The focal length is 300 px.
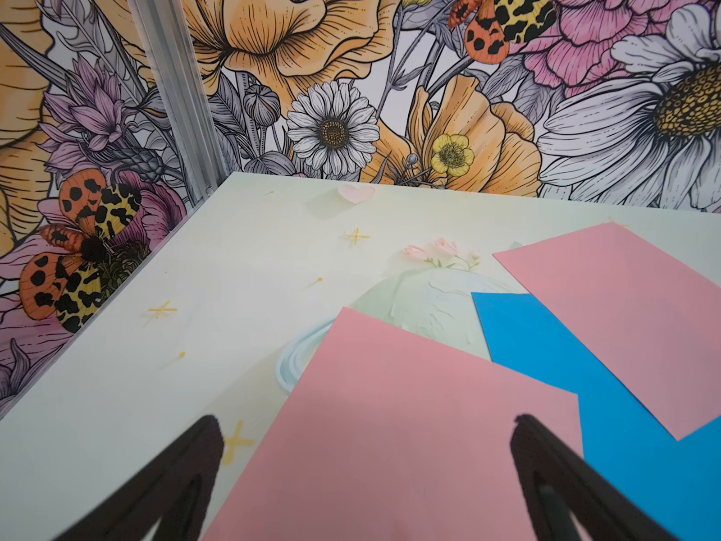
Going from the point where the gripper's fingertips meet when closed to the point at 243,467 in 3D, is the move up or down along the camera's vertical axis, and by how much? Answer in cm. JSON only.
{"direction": "down", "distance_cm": 5.8}

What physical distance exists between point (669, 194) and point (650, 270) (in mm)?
195

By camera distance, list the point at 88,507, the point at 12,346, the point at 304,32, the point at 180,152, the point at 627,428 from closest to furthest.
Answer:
the point at 88,507 < the point at 627,428 < the point at 12,346 < the point at 304,32 < the point at 180,152

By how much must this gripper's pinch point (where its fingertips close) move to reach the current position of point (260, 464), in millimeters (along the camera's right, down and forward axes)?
(-61, 57, 84)

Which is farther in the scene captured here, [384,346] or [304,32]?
[304,32]

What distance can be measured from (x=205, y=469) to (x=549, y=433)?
0.320 ft

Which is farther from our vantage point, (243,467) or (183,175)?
(183,175)

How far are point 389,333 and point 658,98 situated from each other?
41.8 cm

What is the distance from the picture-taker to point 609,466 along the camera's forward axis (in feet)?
0.596

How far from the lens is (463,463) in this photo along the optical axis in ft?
0.595

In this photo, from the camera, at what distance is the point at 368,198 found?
15.56 inches

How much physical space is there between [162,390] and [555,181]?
0.498 metres

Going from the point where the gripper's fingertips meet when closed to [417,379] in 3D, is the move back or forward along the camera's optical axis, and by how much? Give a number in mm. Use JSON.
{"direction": "forward", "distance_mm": 120}

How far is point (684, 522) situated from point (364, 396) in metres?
0.188

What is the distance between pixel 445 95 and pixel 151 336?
390 mm

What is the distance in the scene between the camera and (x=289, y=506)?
0.167m

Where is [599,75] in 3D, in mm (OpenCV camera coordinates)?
(277, -211, 335)

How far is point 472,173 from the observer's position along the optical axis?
42.6cm

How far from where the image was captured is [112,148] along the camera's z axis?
1.008 feet

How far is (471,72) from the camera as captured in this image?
35.1cm

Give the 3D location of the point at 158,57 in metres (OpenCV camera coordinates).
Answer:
(-0.232, -0.231, 0.351)

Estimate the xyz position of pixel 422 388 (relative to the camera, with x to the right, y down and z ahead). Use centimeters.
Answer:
(4.3, 7.7, 21.3)

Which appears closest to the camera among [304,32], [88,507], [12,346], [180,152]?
[88,507]

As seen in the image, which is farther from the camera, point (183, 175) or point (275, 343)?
point (183, 175)

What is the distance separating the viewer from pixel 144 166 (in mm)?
348

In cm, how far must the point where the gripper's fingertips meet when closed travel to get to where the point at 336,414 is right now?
11.2

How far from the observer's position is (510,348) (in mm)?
239
